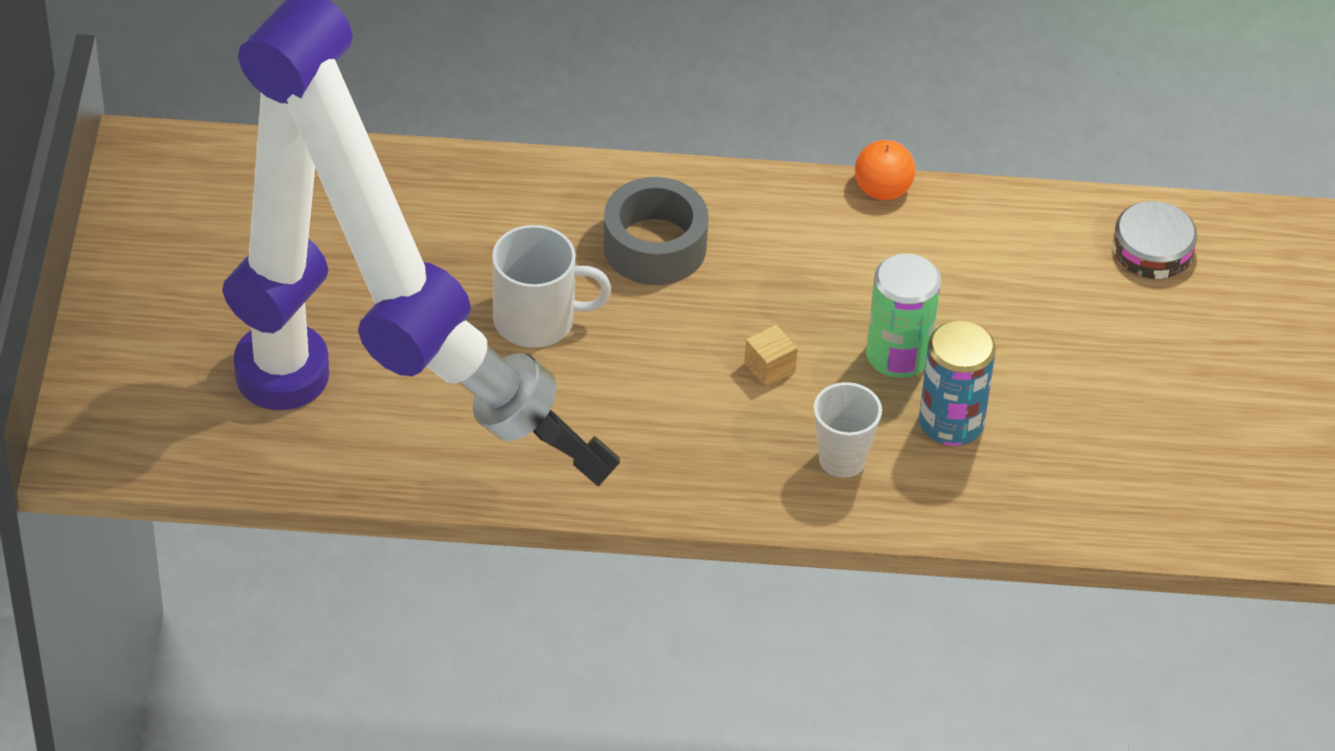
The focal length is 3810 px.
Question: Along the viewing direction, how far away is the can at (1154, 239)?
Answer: ~3.92 m

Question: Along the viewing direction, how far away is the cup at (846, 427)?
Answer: ~3.76 m

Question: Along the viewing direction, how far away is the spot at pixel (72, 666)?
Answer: ~4.10 m

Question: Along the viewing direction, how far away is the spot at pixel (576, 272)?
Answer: ~3.81 m

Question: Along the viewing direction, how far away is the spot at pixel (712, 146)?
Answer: ~5.28 m

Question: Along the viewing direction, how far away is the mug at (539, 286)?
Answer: ~3.78 m

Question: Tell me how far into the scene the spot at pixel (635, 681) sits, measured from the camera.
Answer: ~4.69 m

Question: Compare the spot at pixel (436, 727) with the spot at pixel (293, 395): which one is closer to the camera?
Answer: The spot at pixel (293, 395)

